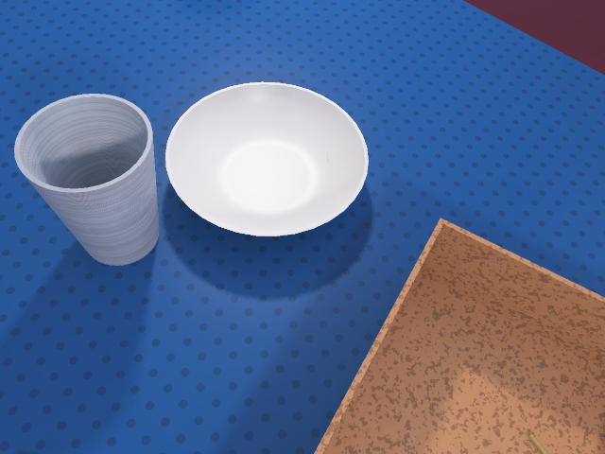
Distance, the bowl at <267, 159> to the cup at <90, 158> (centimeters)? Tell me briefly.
About 15.5cm.
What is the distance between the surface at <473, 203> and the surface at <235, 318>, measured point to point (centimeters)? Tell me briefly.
Close to 23.8cm.
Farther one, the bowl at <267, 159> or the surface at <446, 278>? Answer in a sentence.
The bowl at <267, 159> is the farther one.
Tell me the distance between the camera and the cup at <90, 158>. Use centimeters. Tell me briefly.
Close to 41.1cm.
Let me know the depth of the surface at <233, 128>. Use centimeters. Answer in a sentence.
I'd say 50.4cm.
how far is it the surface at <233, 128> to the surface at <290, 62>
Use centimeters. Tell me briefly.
Roughly 12.3cm in a straight line.
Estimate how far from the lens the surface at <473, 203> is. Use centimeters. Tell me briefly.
48.8cm.
